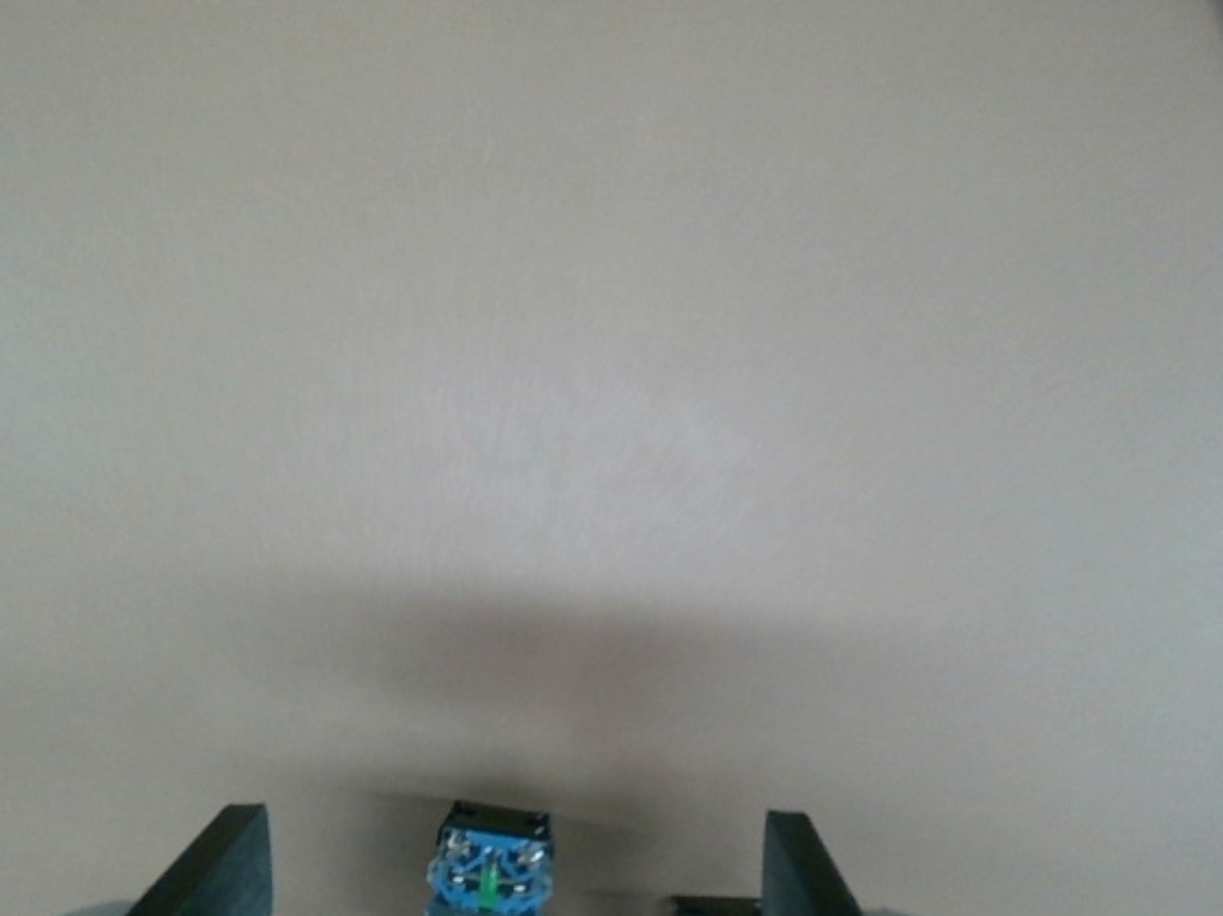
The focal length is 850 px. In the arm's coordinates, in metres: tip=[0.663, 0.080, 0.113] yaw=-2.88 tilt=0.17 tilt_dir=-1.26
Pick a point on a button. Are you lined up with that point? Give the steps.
Button: at (488, 893)
Going straight down, the gripper lands at: (548, 722)
Offset right in the picture ~ -0.018 m
Offset up in the picture ~ -0.046 m
Picture right, in the arm's axes = (cos(yaw), sin(yaw)) = (cos(-2.88), sin(-2.88)) = (-0.966, -0.259)
Picture up, in the arm's axes = (-sin(yaw), cos(yaw)) = (0.259, -0.966)
Move = offset right * picture right + offset up * picture up = -0.018 * (-0.966, -0.259) + (-0.046) * (0.259, -0.966) = (0.005, 0.049) m
Target = tip + move = (0.663, 0.080) + (0.005, 0.049) = (0.668, 0.129) m
Length of the move = sqrt(0.005**2 + 0.049**2) = 0.049 m
Lined up (within 0.02 m)? 0.049 >= 0.02, so no
